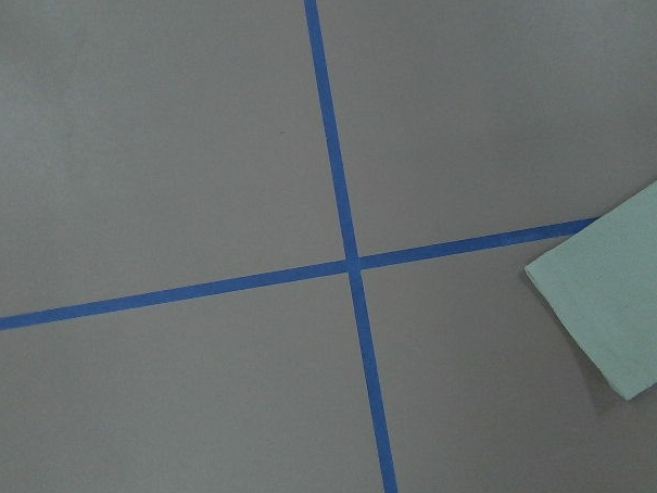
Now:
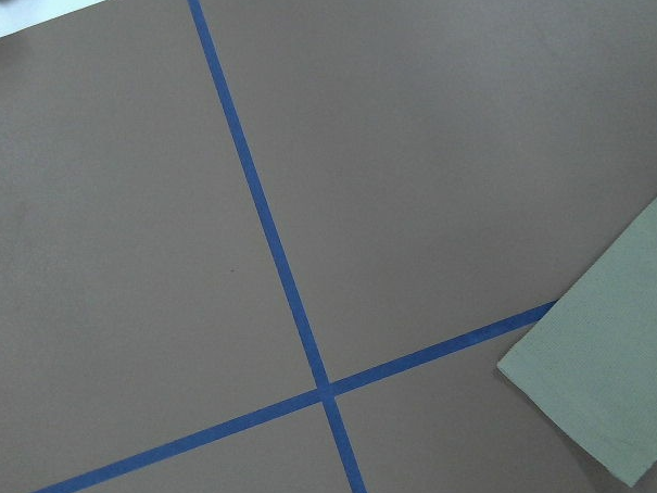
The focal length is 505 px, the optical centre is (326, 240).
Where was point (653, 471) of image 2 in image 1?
[651, 392]
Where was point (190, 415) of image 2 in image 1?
[222, 262]
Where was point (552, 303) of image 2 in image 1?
[593, 219]
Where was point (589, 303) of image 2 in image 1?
[630, 225]
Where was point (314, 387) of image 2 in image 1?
[343, 258]
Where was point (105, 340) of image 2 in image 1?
[150, 179]
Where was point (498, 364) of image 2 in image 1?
[526, 267]
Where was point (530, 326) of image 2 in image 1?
[566, 237]
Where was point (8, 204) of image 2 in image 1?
[68, 29]
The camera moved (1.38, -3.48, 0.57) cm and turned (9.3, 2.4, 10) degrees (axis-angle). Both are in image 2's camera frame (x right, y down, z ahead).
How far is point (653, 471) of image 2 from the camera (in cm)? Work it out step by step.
Same point in image 1: (651, 392)
Lens distortion: small
With the camera's turn undone = (651, 392) rotated by (-9.3, -2.4, -10) degrees = (667, 420)
Disparity in y = 420 - 471 = -51 px
Pixels from centre = 420 - 240 = 180 px
Depth = (focal length * move down - pixels from centre * move ahead) / disparity = (505 * (-3.48) - 180 * 0.57) / (-51) = (-1757.4 - 102.6) / (-51) = -1860 / (-51) = 36.5 cm
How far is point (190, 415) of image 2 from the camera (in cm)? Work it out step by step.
Same point in image 1: (222, 262)
Lens distortion: small
With the camera's turn undone = (222, 262) rotated by (-9.3, -2.4, -10) degrees = (210, 366)
Disparity in y = 366 - 415 = -49 px
Pixels from centre = 366 - 240 = 126 px
Depth = (focal length * move down - pixels from centre * move ahead) / disparity = (505 * (-3.48) - 126 * 0.57) / (-49) = (-1757.4 - 71.82) / (-49) = -1829.22 / (-49) = 37.3 cm
